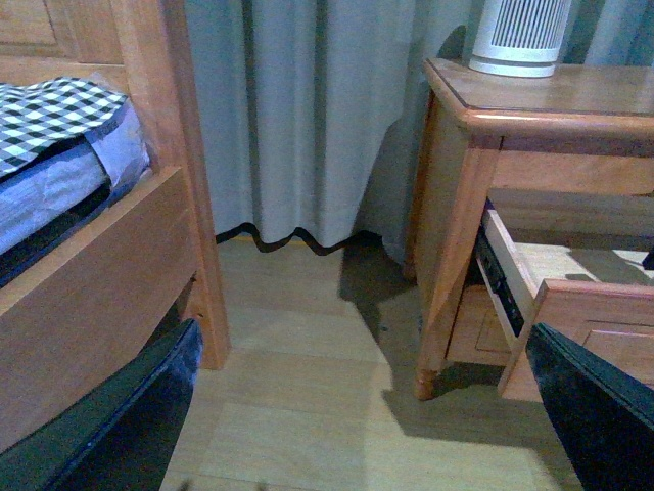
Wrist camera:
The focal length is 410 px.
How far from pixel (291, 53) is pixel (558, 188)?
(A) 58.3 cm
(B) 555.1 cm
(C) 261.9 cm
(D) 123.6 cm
(A)
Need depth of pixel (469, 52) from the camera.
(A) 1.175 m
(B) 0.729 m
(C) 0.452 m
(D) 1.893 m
(B)
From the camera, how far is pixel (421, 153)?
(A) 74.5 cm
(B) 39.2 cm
(A)
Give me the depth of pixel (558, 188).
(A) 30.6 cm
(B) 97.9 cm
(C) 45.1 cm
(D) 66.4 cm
(C)
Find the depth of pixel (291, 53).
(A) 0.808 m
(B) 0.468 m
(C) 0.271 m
(A)
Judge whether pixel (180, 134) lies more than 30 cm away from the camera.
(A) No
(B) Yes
(B)
